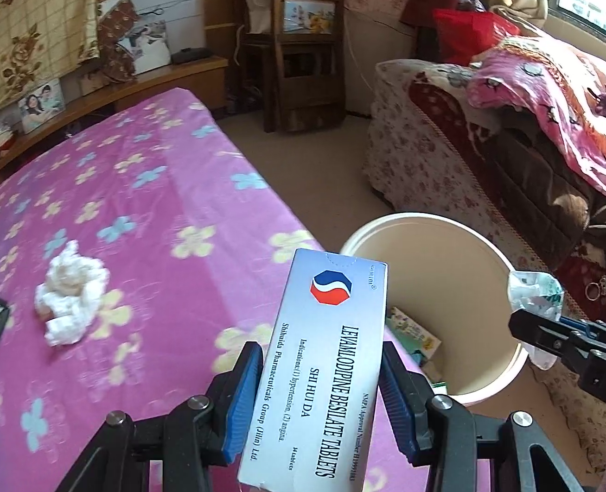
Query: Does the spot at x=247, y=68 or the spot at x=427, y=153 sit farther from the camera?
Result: The spot at x=247, y=68.
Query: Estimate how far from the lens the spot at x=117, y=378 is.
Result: 0.143 m.
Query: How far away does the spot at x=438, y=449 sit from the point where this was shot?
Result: 0.055 m.
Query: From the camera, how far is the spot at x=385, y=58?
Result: 1.224 m.
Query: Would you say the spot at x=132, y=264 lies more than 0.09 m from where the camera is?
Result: Yes.
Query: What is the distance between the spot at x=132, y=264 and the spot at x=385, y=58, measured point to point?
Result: 1.546 m.
